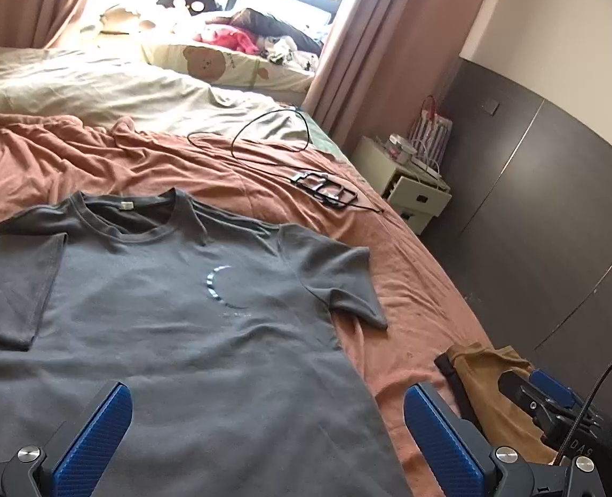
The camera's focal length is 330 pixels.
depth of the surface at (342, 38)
52.6 inches
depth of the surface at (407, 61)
58.7 inches
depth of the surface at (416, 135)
66.8 inches
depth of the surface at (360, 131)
66.7 inches
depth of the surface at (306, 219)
26.7 inches
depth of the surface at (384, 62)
57.6 inches
